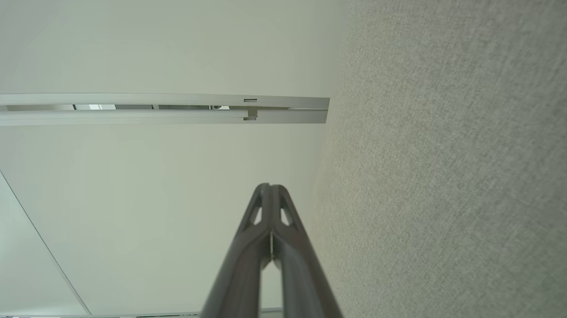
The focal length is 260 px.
Query: Going by depth from the camera, is the spot at (402, 197) the nearer one relative to the spot at (111, 100)? Return a boolean.
Result: true
Query: What's the depth to the spot at (356, 176) (inches)? Answer in a sentence.
Result: The spot at (356, 176) sits about 12 in away.
Query: Work out how far the spot at (381, 240) is from the camera's viewpoint. Use inches. Answer in a sentence.
Result: The spot at (381, 240) sits about 10 in away.
Query: What's the camera's distance to the spot at (8, 170) (inches)? Tell me briefly.
Result: Around 25 in.
Query: Camera-to-spot at (155, 139) range (inches)? Tell me briefly.
Result: Approximately 25 in.
Query: What is the true 3D distance from the spot at (111, 100) to the spot at (356, 176) (inches)? Answer in a sentence.
Result: That's roughly 22 in.
